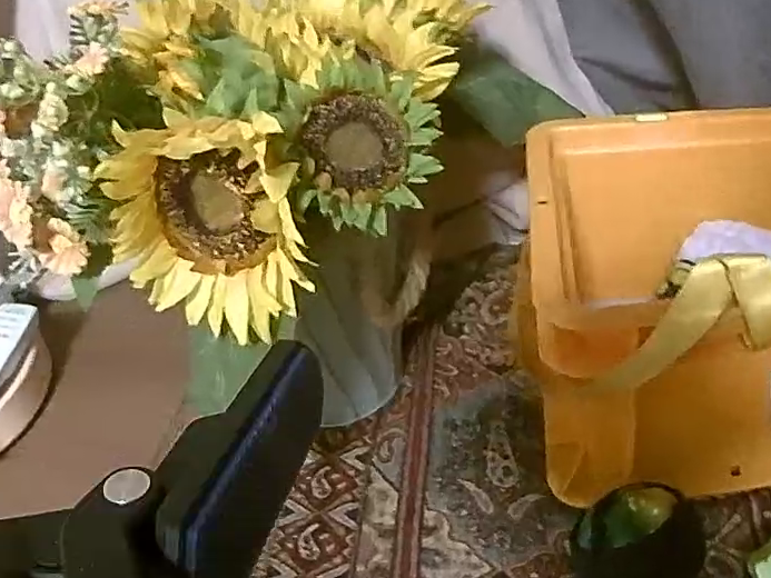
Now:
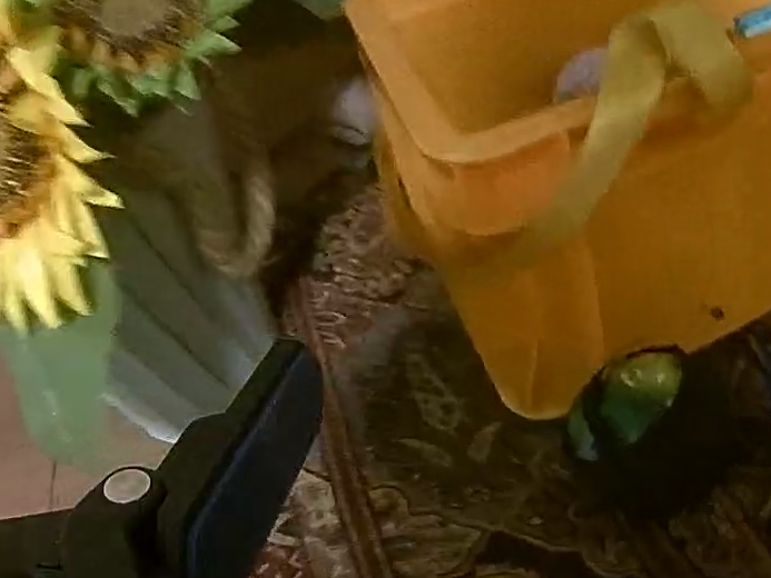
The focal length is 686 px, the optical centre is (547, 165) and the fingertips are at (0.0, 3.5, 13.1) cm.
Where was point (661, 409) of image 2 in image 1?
[643, 534]
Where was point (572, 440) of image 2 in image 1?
[578, 530]
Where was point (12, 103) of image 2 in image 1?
[253, 202]
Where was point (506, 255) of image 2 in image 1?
[576, 388]
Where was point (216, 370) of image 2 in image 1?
[348, 390]
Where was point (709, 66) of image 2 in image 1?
[760, 307]
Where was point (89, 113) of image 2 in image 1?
[307, 220]
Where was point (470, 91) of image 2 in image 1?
[604, 229]
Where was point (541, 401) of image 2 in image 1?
[574, 492]
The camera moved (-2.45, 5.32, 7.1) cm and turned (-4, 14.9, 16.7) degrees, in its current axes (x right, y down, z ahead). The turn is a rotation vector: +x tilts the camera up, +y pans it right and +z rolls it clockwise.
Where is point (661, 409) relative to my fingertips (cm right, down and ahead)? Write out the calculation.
Same point in image 1: (643, 534)
Lens distortion: too large to triangulate
Depth by eye ≈ 21.3 cm
Right of the camera ≈ 3.7 cm
Down from the camera ≈ 8.0 cm
Offset = (right, down, depth) − fingertips = (3.7, 8.0, 21.3) − (0.0, 3.5, 13.1) = (3.7, 4.5, 8.2) cm
Between the fingers? no
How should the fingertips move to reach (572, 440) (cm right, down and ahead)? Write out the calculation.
Same point in image 1: (578, 530)
Lens distortion: too large to triangulate
Depth by eye ≈ 22.9 cm
Right of the camera ≈ 0.9 cm
Down from the camera ≈ 9.7 cm
Offset = (right, down, depth) − fingertips = (0.9, 9.7, 22.9) − (0.0, 3.5, 13.1) = (0.9, 6.2, 9.8) cm
Between the fingers? no
